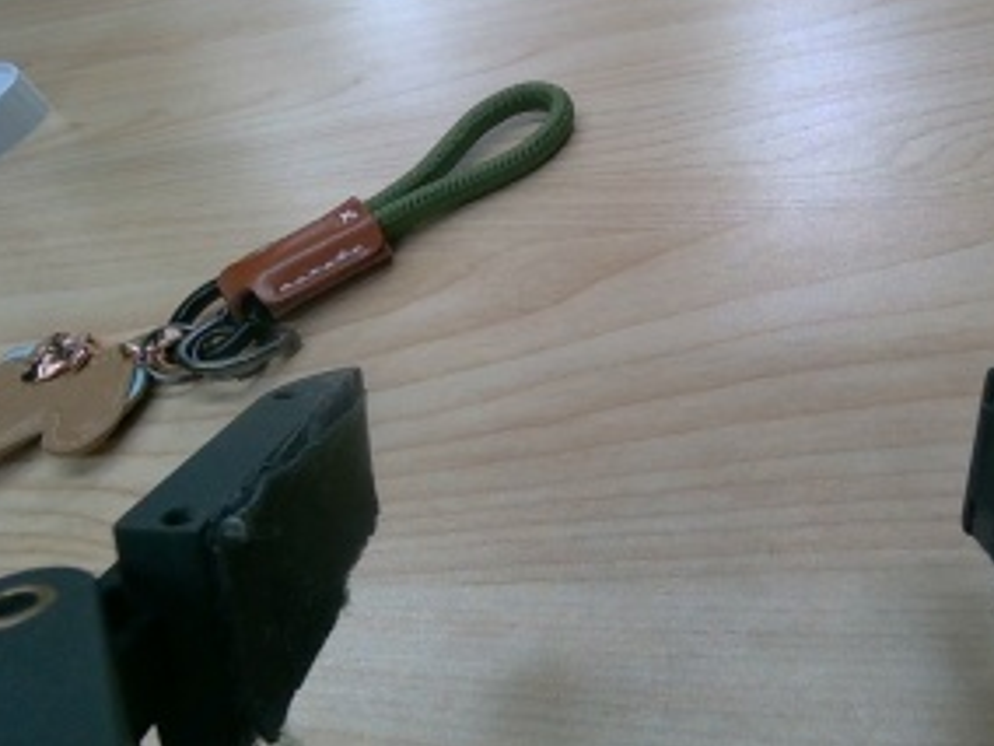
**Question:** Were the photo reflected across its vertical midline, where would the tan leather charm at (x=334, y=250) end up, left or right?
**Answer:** right

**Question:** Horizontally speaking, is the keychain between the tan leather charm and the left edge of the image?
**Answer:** yes

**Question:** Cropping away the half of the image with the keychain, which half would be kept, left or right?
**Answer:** right

